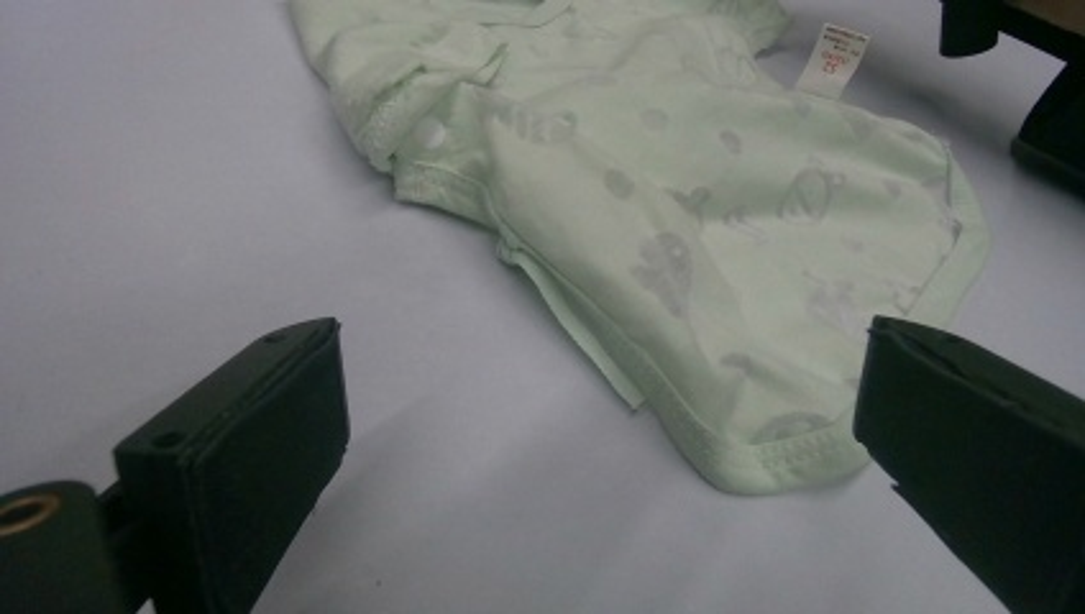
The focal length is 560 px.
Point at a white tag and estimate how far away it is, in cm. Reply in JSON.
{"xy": [832, 62], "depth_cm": 23.8}
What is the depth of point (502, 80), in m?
0.197
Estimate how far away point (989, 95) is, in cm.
31.9
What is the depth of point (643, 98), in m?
0.177
